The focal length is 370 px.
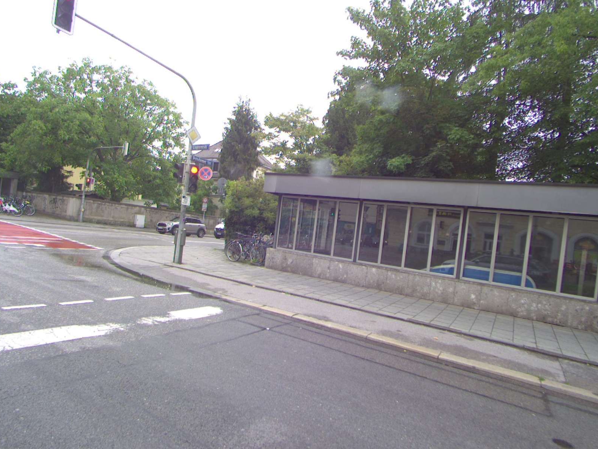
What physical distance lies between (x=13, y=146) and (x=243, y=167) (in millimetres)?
24620

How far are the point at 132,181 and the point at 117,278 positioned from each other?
82.6 feet

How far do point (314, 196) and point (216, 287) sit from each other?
471cm

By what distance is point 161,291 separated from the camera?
107 feet

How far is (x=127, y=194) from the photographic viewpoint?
31.1 meters

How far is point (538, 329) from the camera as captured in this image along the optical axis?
7.66 metres

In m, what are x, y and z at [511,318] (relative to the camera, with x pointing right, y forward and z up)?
(4.91, 8.53, -2.09)

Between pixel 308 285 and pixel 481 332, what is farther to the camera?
pixel 308 285

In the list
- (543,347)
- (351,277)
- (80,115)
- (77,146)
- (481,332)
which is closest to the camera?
(543,347)

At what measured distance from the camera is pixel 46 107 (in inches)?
990

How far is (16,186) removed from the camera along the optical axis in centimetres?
3122

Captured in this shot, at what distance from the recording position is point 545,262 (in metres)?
11.8

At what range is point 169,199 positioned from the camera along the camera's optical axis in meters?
33.4

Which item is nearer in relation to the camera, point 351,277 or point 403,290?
point 403,290

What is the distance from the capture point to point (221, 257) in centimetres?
1459

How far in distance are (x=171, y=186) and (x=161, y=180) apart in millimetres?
1136

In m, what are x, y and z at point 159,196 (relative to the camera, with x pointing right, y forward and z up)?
(-12.48, 33.03, 2.39)

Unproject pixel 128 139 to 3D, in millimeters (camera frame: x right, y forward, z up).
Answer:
(-13858, 30105, 6654)

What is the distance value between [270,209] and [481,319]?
11.1 metres

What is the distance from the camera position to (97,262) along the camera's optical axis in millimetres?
10090

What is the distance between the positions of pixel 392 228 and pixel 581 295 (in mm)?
6279

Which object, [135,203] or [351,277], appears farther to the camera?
[135,203]

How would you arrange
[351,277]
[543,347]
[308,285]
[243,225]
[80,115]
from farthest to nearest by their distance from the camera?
[80,115]
[243,225]
[351,277]
[308,285]
[543,347]
